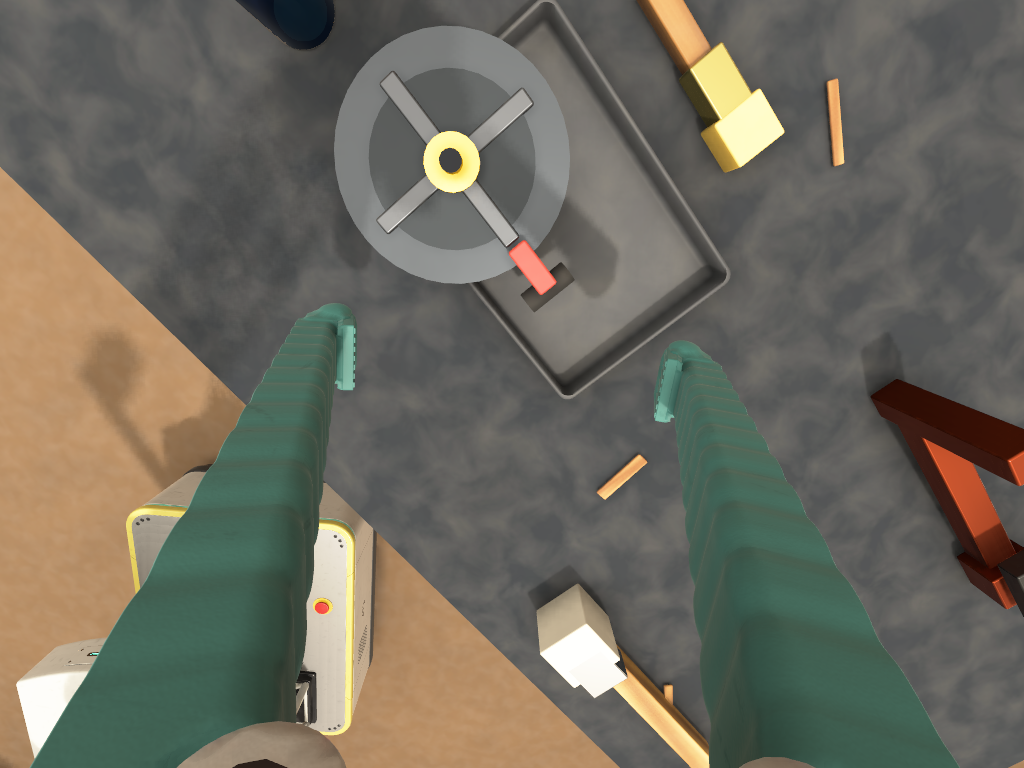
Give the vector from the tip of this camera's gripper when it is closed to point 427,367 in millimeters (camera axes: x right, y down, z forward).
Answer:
(-80, 1, 146)

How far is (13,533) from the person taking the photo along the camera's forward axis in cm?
137.8

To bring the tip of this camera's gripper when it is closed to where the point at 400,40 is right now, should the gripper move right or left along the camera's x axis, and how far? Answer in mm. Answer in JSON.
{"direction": "left", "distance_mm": 74}

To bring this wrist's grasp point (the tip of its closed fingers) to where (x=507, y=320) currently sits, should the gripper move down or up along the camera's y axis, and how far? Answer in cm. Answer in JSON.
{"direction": "up", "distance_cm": 4.1}

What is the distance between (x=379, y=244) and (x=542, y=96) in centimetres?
15.7

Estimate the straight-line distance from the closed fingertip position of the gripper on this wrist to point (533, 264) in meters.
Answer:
0.084

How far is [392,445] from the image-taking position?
0.471m

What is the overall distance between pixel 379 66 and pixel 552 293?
0.196m

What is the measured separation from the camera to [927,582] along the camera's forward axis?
1.735 feet

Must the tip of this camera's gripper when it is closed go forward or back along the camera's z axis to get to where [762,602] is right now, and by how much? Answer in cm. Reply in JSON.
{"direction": "back", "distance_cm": 22.1}

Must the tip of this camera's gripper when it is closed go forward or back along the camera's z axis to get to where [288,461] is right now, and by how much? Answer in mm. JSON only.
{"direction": "back", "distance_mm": 193}

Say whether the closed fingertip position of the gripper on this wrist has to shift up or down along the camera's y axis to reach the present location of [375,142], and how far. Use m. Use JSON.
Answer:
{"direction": "up", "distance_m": 0.155}

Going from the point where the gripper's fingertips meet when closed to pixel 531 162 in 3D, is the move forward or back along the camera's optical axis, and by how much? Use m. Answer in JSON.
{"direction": "forward", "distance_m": 0.033}

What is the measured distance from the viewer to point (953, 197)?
41.1 centimetres

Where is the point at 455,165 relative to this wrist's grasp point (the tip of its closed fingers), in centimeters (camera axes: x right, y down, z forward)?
(-3.7, -13.5, 2.1)

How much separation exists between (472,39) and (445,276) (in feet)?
0.520

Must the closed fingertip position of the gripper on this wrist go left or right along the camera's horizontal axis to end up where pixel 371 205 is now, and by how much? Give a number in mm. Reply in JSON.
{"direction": "left", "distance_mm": 102}

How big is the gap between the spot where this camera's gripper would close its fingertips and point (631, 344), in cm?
16.3

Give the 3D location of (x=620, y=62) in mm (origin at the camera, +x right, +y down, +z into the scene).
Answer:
(88, -261, 378)

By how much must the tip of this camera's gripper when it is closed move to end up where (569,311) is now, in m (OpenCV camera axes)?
(0.055, -0.050, 0.129)
